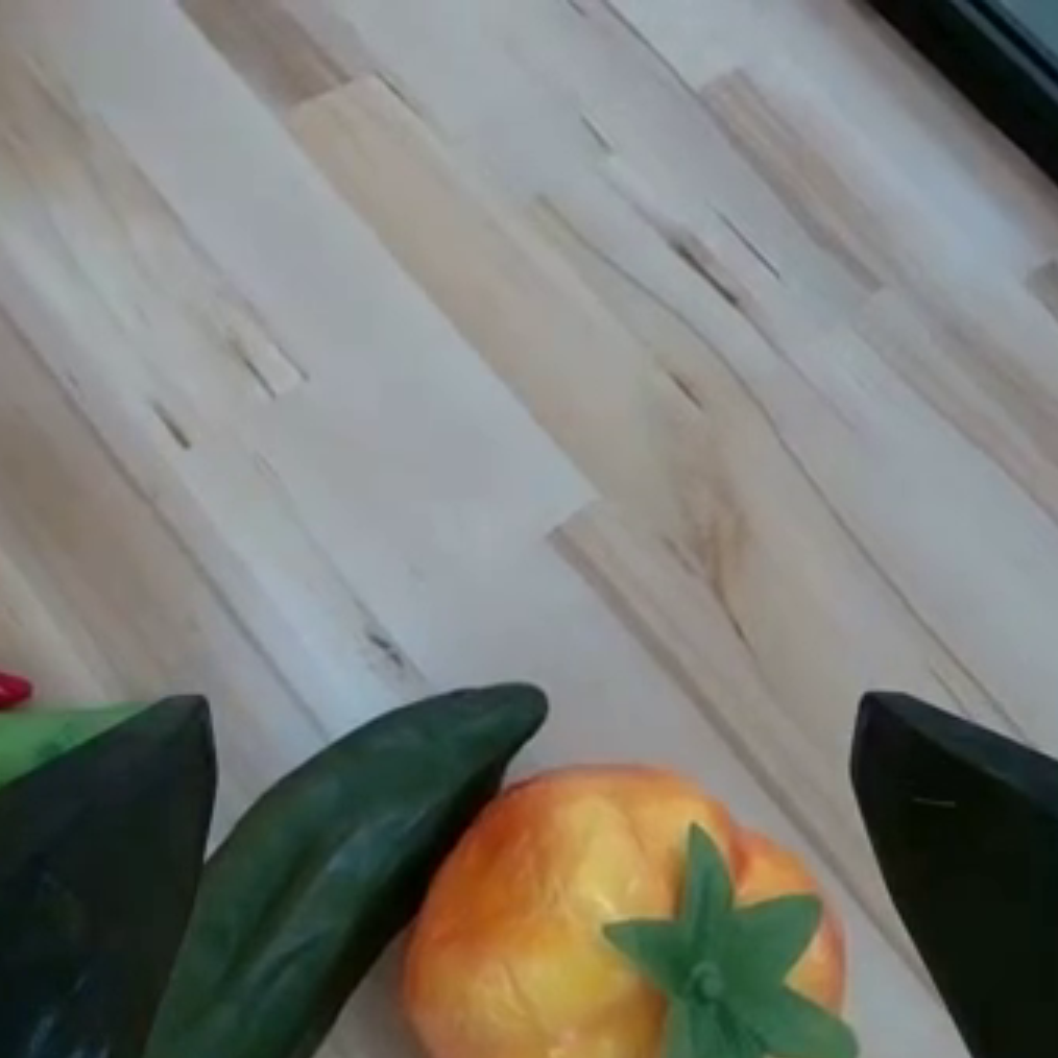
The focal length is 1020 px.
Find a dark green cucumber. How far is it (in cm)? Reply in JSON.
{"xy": [314, 887], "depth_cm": 19.6}
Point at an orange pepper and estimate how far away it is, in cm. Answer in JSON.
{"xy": [536, 1012], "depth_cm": 16.6}
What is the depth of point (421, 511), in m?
0.262
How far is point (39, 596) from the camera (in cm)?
23.3
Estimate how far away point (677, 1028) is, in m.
0.164
